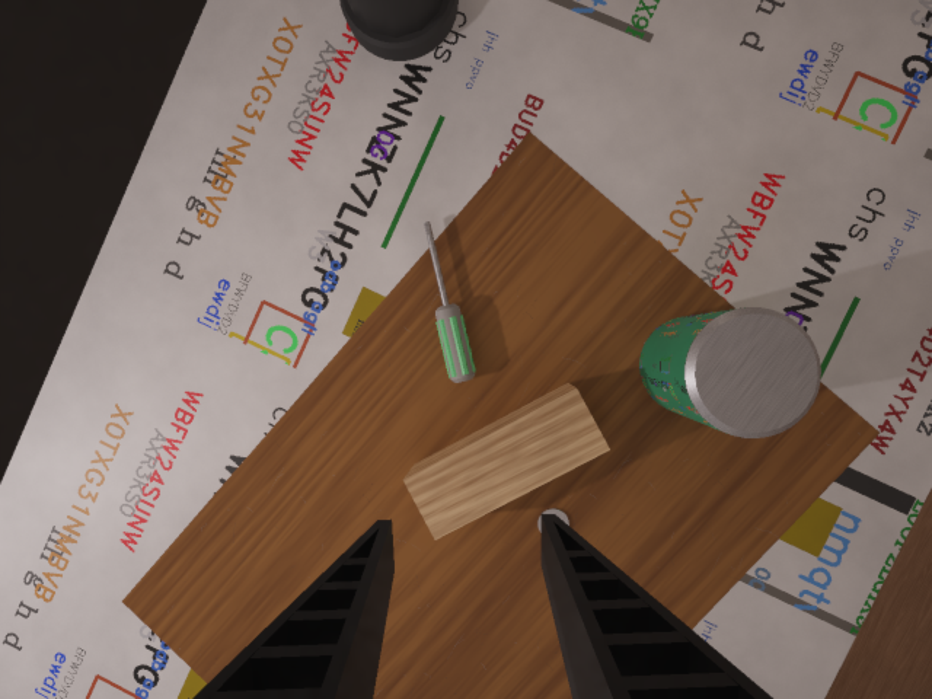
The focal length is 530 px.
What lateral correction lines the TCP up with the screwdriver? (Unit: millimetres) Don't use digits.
Eight millimetres left
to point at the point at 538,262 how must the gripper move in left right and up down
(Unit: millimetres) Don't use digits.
Sixty millimetres right; sixty-five millimetres up
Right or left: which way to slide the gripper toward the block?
Right
